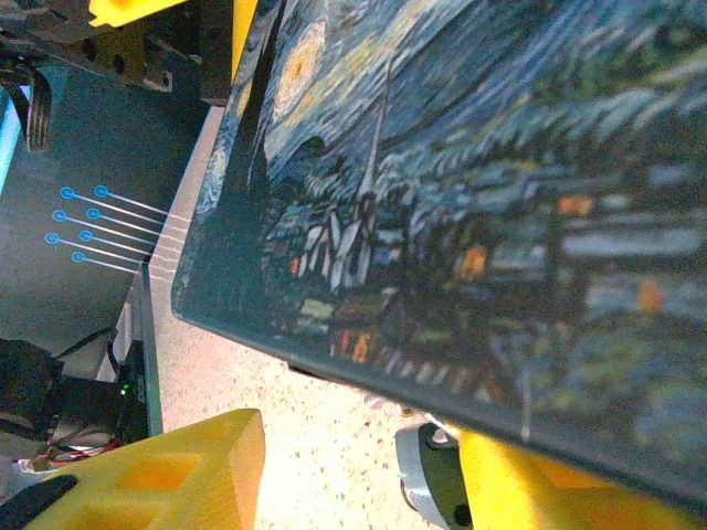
**Question:** In the actual world, the point at column 27, row 475 is how far from the point at column 531, row 97, in centimetres?
**Answer:** 87.0

**Question:** In the actual world, the point at column 147, row 341 is how far from the point at column 169, row 494, in centimetres?
**Answer:** 47.9

**Question:** In the actual world, the point at column 197, row 38 is how far from the point at column 28, row 338, in centimetres?
**Answer:** 66.3

